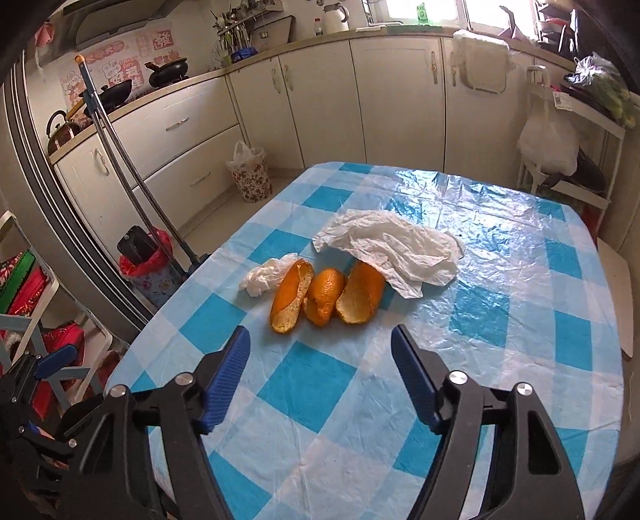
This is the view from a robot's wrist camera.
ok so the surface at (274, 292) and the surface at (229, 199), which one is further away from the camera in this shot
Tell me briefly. The surface at (229, 199) is the more distant one.
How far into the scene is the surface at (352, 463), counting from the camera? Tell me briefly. Approximately 120 millimetres.
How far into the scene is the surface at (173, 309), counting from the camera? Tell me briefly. 240 millimetres or so.
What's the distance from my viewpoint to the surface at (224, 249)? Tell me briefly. Estimated at 299 millimetres.
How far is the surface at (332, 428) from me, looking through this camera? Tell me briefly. Looks like 141 millimetres.
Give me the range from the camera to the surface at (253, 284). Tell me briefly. The camera is 234 millimetres from the surface at (253, 284).
